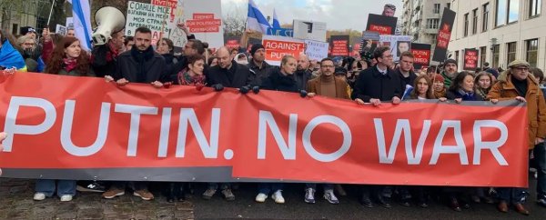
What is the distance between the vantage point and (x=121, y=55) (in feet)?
18.5

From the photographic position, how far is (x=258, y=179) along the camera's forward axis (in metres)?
5.54

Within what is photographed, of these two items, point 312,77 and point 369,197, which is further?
point 312,77

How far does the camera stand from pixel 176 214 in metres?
5.14

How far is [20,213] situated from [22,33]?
502 cm

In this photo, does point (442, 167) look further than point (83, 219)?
Yes

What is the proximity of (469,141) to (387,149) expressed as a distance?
97 cm

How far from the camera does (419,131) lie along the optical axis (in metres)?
5.73

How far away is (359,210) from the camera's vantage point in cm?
559

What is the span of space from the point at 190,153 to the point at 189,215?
0.69 m

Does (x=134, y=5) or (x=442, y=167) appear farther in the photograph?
(x=134, y=5)

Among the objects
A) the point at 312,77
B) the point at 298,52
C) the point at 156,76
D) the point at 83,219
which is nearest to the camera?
the point at 83,219

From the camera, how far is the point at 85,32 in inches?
240

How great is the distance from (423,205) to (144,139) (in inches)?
129

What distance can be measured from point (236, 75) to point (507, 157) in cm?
331

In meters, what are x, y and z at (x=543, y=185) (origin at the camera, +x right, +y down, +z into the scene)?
(3.29, 0.91, 6.05)

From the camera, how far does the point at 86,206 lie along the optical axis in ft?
17.0

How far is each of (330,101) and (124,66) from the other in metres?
2.38

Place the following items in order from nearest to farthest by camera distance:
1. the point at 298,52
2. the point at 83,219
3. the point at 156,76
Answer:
the point at 83,219, the point at 156,76, the point at 298,52

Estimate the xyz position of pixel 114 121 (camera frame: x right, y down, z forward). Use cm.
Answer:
(-171, 12, 536)

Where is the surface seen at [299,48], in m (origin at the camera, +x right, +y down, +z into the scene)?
(0.55, -1.26, 10.20)

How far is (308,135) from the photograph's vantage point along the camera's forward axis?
5.64 meters

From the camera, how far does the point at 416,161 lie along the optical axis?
18.7 feet
